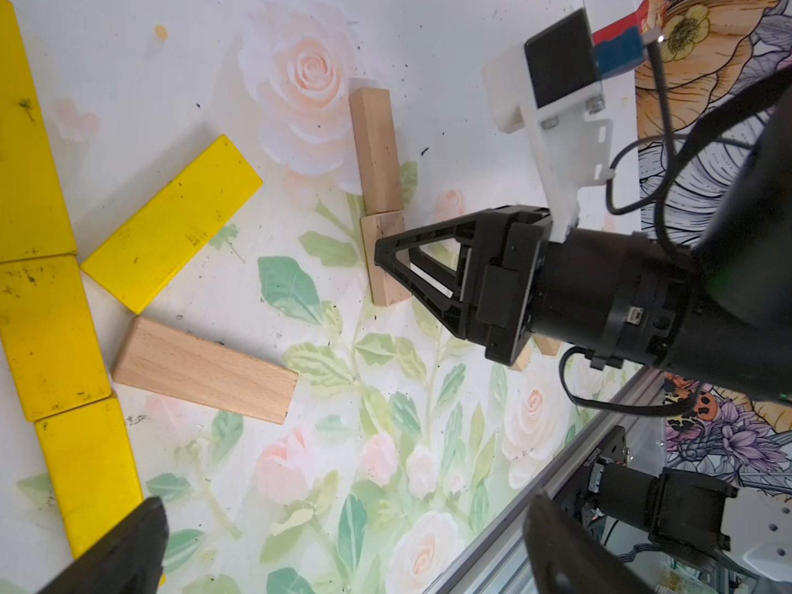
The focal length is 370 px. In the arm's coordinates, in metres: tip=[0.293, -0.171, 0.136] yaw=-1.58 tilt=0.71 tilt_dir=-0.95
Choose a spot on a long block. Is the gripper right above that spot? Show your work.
Long block: pixel (44, 321)
Where the gripper would land: (222, 402)
Offset right in the picture ≈ -0.069 m
Offset up in the picture ≈ 0.043 m
Picture right, in the arm's axes = (cos(yaw), sin(yaw)) = (cos(-1.58), sin(-1.58)) = (-0.009, -1.000)
Picture up, in the arm's axes = (-sin(yaw), cos(yaw)) = (1.000, -0.009)
Move = offset right * picture right + offset up * picture up = -0.069 * (-0.009, -1.000) + 0.043 * (1.000, -0.009) = (0.044, 0.069) m
Target = tip + move = (0.293, -0.171) + (0.044, 0.069) = (0.337, -0.102) m
Length of the move = sqrt(0.044^2 + 0.069^2) = 0.082 m
Lined up (within 0.02 m)? 0.082 >= 0.02, so no
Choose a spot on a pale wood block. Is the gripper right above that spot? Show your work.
Pale wood block: pixel (167, 362)
Where the gripper would land: (222, 402)
Offset right in the picture ≈ -0.025 m
Offset up in the picture ≈ 0.023 m
Picture right, in the arm's axes = (cos(yaw), sin(yaw)) = (cos(-1.58), sin(-1.58)) = (-0.009, -1.000)
Picture up, in the arm's axes = (-sin(yaw), cos(yaw)) = (1.000, -0.009)
Move = offset right * picture right + offset up * picture up = -0.025 * (-0.009, -1.000) + 0.023 * (1.000, -0.009) = (0.023, 0.025) m
Target = tip + move = (0.293, -0.171) + (0.023, 0.025) = (0.316, -0.146) m
Length of the move = sqrt(0.023^2 + 0.025^2) = 0.034 m
Lined up (within 0.02 m)? 0.034 >= 0.02, so no
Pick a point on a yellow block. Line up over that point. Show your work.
Yellow block: pixel (149, 248)
Where the gripper would land: (222, 402)
Offset right in the picture ≈ -0.031 m
Offset up in the picture ≈ 0.073 m
Picture right, in the arm's axes = (cos(yaw), sin(yaw)) = (cos(-1.58), sin(-1.58)) = (-0.009, -1.000)
Picture up, in the arm's axes = (-sin(yaw), cos(yaw)) = (1.000, -0.009)
Move = offset right * picture right + offset up * picture up = -0.031 * (-0.009, -1.000) + 0.073 * (1.000, -0.009) = (0.073, 0.030) m
Target = tip + move = (0.293, -0.171) + (0.073, 0.030) = (0.366, -0.141) m
Length of the move = sqrt(0.073^2 + 0.030^2) = 0.079 m
Lined up already (within 0.02 m)? 0.079 >= 0.02, so no
